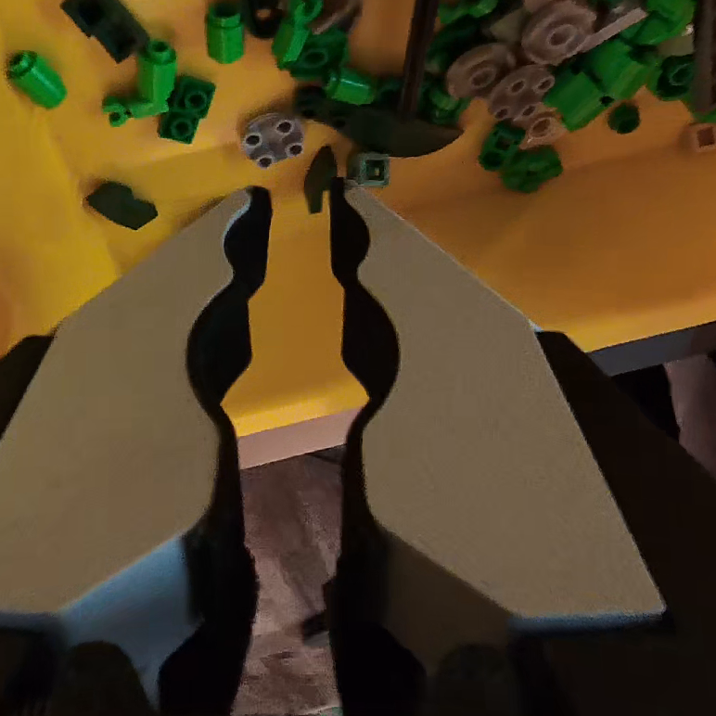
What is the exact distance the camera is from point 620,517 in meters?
0.077

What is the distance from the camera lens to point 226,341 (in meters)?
0.103

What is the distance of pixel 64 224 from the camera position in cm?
16.3

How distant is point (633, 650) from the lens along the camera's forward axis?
67 millimetres

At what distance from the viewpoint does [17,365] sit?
8.9 centimetres

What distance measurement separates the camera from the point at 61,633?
6.6 cm

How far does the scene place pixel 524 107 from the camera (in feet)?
0.559

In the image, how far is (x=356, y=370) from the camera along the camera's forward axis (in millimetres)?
112

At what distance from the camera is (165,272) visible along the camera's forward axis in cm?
10.4
